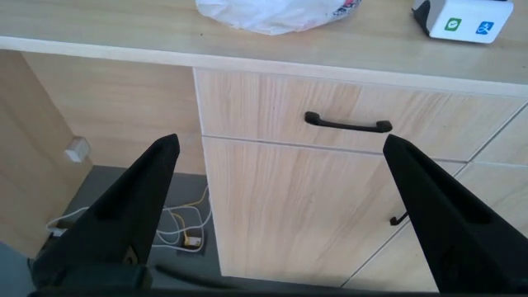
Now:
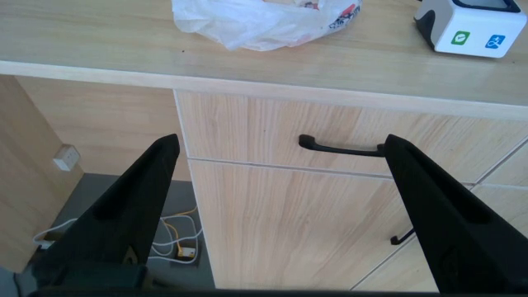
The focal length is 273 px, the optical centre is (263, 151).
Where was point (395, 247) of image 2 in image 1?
[395, 228]
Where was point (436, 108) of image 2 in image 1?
[429, 84]
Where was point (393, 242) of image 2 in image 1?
[392, 223]
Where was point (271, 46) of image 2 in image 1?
[281, 30]
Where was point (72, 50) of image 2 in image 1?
[103, 32]
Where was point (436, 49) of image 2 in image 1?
[431, 35]
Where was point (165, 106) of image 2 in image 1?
[174, 98]
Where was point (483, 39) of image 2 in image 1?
[474, 25]
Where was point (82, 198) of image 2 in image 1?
[91, 189]
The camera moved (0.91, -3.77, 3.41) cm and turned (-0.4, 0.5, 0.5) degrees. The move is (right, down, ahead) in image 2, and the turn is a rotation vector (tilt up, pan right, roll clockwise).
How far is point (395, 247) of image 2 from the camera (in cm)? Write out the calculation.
Match in image 1: (395, 228)
Lens distortion: small
Without the rotation = (395, 228) rotated by (0.4, -0.5, -0.5) degrees = (392, 224)
Parallax in y = 224 - 247 = -23 px
Pixels from centre = 224 - 151 = 73 px
Depth = (focal length × move down - pixels from centre × move ahead) / parallax = (273 × (-3.77) - 73 × 3.41) / (-23) = (-1029.21 - 248.93) / (-23) = -1278.14 / (-23) = 55.6 cm
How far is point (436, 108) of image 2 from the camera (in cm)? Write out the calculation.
Match in image 1: (429, 84)
Lens distortion: small
Without the rotation = (429, 84) rotated by (0.4, -0.5, -0.5) degrees = (425, 81)
Parallax in y = 81 - 108 = -27 px
Pixels from centre = 81 - 151 = -70 px
Depth = (focal length × move down - pixels from centre × move ahead) / parallax = (273 × (-3.77) - (-70) × 3.41) / (-27) = (-1029.21 - (-238.7)) / (-27) = -790.51 / (-27) = 29.3 cm
